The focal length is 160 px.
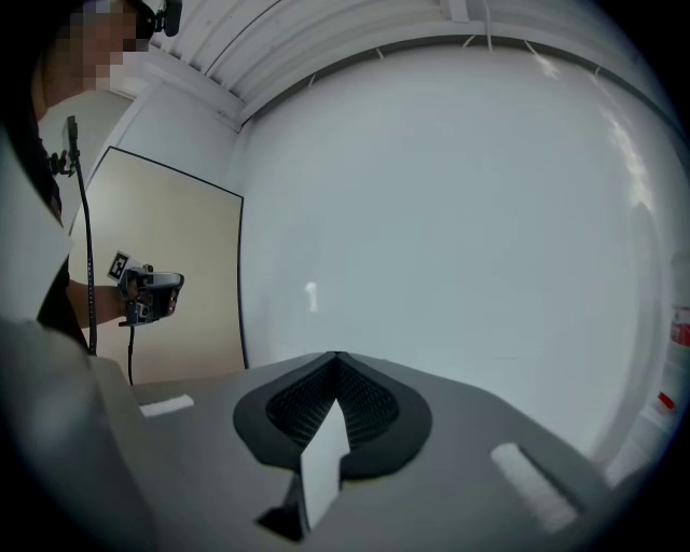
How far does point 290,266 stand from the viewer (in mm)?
705

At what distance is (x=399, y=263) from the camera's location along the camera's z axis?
490 millimetres

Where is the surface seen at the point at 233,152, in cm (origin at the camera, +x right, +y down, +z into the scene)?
(-100.2, -113.2, 114.1)

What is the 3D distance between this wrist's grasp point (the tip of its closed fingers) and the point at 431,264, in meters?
0.442

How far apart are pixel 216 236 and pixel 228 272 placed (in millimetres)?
218

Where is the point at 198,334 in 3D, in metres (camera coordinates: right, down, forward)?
(-0.695, 0.299, 0.618)

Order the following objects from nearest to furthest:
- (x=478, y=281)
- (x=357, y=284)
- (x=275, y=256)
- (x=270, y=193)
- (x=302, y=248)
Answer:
(x=478, y=281), (x=357, y=284), (x=302, y=248), (x=275, y=256), (x=270, y=193)

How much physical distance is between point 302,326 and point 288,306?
111 millimetres

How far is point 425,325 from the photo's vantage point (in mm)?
434

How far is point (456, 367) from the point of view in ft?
1.227

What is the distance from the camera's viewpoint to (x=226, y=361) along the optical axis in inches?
27.73

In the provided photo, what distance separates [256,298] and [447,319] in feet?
2.804

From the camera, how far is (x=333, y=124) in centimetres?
68.7

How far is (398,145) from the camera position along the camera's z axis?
0.517 m

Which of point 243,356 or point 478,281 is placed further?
point 243,356

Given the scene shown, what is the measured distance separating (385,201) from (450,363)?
1.837 ft

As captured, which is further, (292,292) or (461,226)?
(292,292)

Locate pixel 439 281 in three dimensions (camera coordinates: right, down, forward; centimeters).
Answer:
(28.5, 2.4, 42.8)

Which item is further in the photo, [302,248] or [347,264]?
[302,248]

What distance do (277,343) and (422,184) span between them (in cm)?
87.9

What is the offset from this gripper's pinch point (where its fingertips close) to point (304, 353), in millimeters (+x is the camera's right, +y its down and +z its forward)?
(-144, 277, 521)

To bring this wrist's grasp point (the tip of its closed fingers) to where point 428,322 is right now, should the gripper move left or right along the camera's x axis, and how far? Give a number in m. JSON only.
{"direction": "right", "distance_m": 0.263}

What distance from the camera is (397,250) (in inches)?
19.54

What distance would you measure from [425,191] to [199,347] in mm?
1162

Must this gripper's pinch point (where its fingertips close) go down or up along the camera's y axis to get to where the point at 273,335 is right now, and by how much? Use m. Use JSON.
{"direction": "down", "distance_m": 0.246}

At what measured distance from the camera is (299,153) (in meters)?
0.775

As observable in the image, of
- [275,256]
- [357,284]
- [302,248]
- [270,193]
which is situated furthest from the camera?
[270,193]
